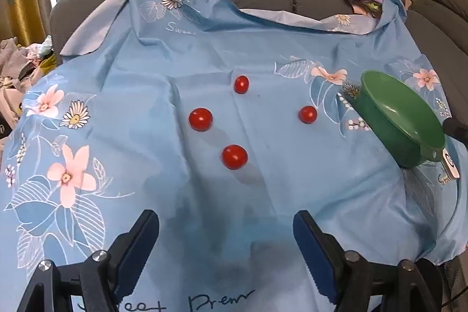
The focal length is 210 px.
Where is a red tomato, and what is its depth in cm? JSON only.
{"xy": [234, 155], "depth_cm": 24.1}
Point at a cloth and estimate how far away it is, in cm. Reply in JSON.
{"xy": [102, 146], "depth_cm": 24.2}
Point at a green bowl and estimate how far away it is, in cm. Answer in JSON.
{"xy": [407, 126], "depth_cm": 33.4}
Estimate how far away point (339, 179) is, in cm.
25.2
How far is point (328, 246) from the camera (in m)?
0.079
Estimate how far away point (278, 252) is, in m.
0.186
